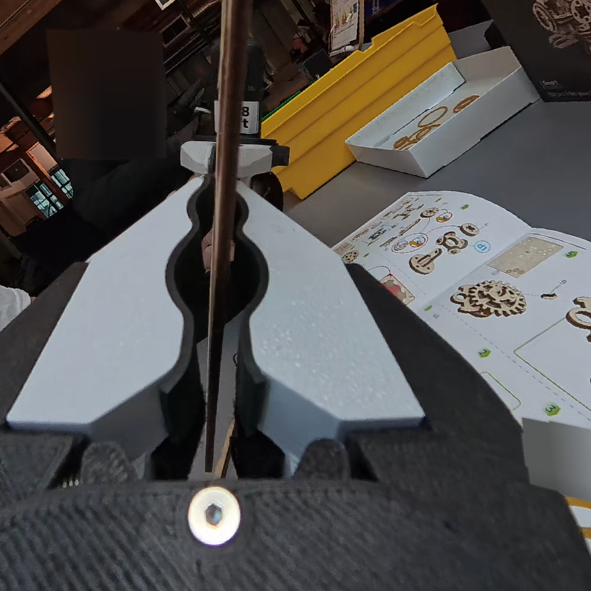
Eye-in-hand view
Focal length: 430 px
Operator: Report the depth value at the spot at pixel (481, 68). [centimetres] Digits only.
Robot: 51.0
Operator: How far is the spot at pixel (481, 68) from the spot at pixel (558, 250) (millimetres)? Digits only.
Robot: 371
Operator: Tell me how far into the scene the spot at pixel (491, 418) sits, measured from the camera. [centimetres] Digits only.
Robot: 7.5
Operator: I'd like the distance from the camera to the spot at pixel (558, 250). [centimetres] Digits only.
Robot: 24.5
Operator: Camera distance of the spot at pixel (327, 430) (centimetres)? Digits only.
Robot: 7.0
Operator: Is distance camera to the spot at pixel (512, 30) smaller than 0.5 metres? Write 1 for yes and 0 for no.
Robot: 1
